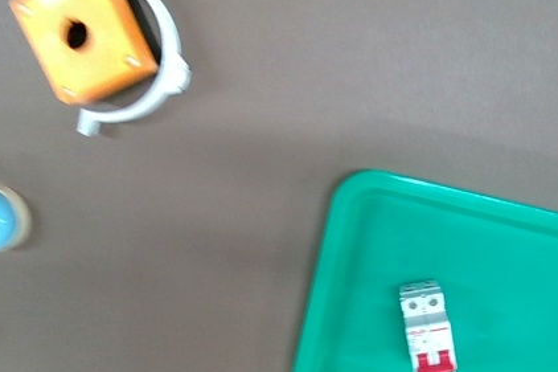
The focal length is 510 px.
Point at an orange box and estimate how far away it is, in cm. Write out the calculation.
Pixel: (78, 24)
Endpoints: (38, 58), (131, 11)
Apparent span = sqrt((131 - 38)**2 + (58 - 11)**2) = 104 px
Real span ~ 7.9 cm
Distance from the camera = focal length * real span / apparent span = 510 * 7.9 / 104 = 38.7 cm
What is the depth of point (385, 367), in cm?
50.3
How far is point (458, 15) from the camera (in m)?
0.41
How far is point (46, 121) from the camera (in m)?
0.46
